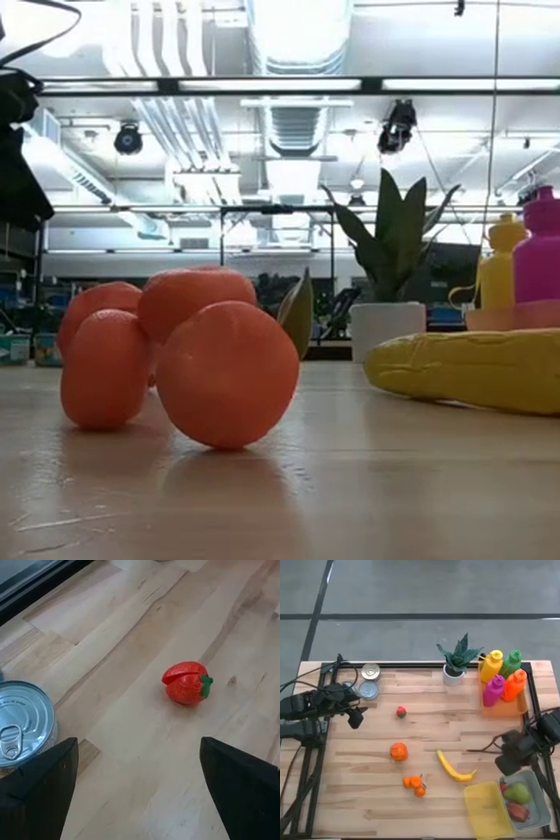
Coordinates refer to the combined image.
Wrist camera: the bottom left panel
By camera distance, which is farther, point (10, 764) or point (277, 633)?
point (277, 633)

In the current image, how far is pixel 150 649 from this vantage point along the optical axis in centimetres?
32.0

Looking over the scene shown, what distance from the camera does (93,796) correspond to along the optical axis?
0.742ft

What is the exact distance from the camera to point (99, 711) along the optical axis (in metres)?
0.270

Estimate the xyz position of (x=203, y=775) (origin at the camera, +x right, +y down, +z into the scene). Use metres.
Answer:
(0.061, 0.074, 0.250)

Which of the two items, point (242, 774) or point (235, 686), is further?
point (235, 686)

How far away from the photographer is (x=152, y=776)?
0.795 feet

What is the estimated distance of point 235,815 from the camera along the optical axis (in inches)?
3.27

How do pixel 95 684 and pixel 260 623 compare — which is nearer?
pixel 95 684

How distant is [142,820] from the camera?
222mm

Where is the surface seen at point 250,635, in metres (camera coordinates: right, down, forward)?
(0.149, -0.087, 0.354)

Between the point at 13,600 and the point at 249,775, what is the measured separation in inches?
13.54

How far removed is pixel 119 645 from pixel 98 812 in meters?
0.194

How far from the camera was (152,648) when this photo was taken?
322 millimetres

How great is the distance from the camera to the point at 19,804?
0.178 ft

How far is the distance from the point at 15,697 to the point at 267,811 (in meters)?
0.223
